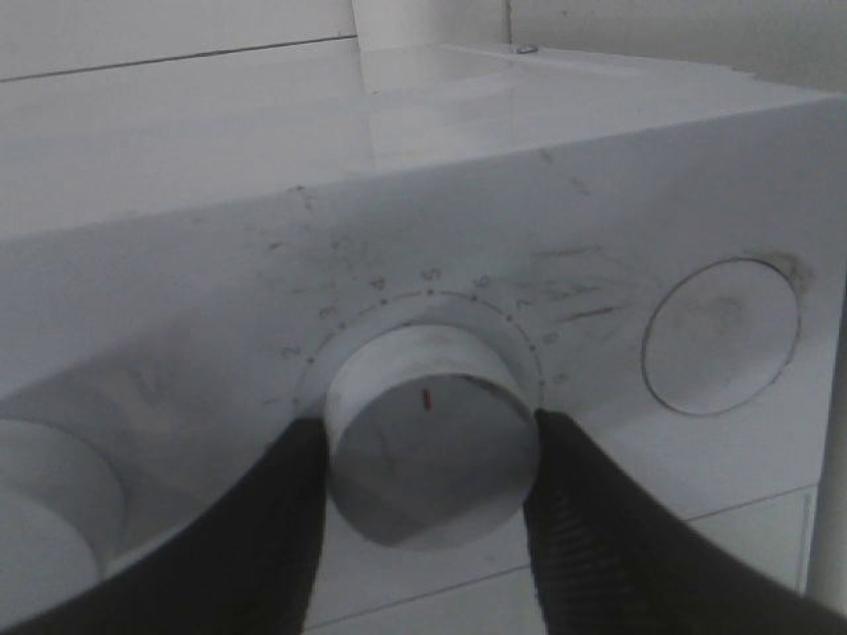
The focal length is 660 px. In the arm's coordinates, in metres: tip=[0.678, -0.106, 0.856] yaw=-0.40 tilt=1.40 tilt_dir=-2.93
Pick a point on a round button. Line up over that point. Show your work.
Round button: at (721, 335)
Going straight down, the gripper lands at: (425, 465)
Error right in the image ~ -0.014 m, ignoring height (the point only appears right of the landing spot because of the viewpoint)
Error up in the image ~ 0.002 m
Image right, in the arm's axes = (cos(yaw), sin(yaw)) = (cos(-0.40), sin(-0.40)) = (0.921, -0.389)
Image up, in the arm's axes = (-sin(yaw), cos(yaw)) = (0.389, 0.921)
Move = error right * image right + error up * image up = -0.014 * (0.921, -0.389) + 0.002 * (0.389, 0.921) = (-0.012, 0.007) m
Target = tip + move = (0.678, -0.106) + (-0.012, 0.007) = (0.666, -0.099) m
Distance to move = sqrt((-0.012)**2 + 0.007**2) = 0.014 m
Lined up already (within 0.02 m)? 0.014 < 0.02, so yes
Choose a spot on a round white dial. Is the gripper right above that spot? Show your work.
Round white dial: at (437, 478)
Going straight down, the gripper lands at: (425, 465)
Error right in the image ~ 0.006 m
Error up in the image ~ 0.009 m
Image right, in the arm's axes = (cos(yaw), sin(yaw)) = (cos(-0.40), sin(-0.40)) = (0.921, -0.389)
Image up, in the arm's axes = (-sin(yaw), cos(yaw)) = (0.389, 0.921)
Move = error right * image right + error up * image up = 0.006 * (0.921, -0.389) + 0.009 * (0.389, 0.921) = (0.009, 0.006) m
Target = tip + move = (0.678, -0.106) + (0.009, 0.006) = (0.687, -0.100) m
Distance to move = sqrt(0.009**2 + 0.006**2) = 0.011 m
Lined up (within 0.02 m)? 0.011 < 0.02, so yes
